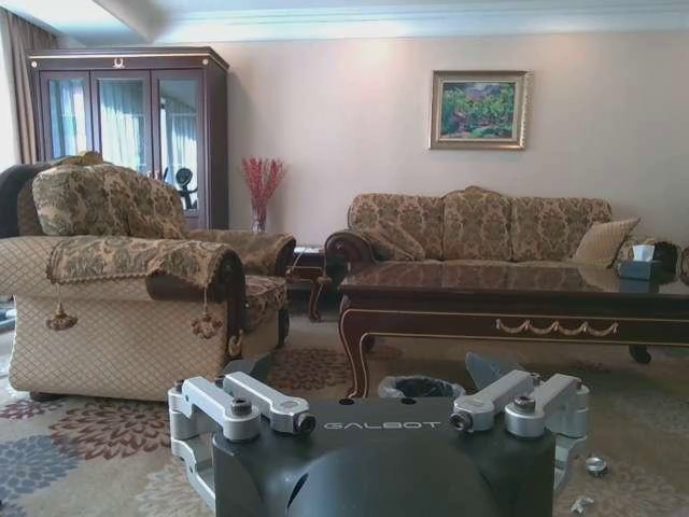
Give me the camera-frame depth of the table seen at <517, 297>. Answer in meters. 1.59 m
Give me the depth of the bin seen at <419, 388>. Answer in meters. 1.37 m
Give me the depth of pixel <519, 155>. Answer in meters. 3.55 m
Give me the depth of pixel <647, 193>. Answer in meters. 3.47 m
